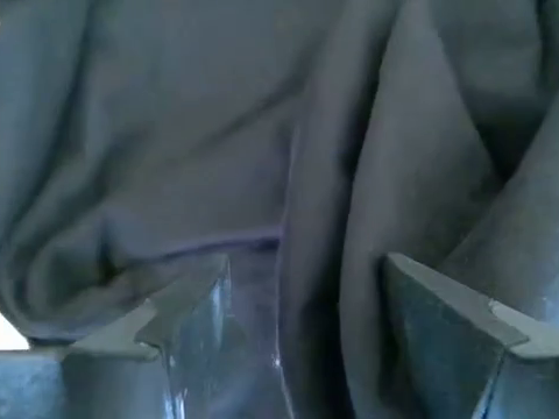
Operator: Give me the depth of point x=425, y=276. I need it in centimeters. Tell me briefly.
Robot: The distance between the lens and point x=425, y=276 is 8.6 centimeters.
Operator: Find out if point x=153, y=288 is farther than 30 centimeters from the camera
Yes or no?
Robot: no
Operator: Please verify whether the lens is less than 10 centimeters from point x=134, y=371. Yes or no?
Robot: yes
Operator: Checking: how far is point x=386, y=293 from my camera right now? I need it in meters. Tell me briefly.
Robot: From where the picture was taken, point x=386, y=293 is about 0.111 meters away.
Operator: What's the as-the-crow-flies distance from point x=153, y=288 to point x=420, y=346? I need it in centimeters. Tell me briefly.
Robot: A string stretched from point x=153, y=288 to point x=420, y=346 would measure 11.2 centimeters.
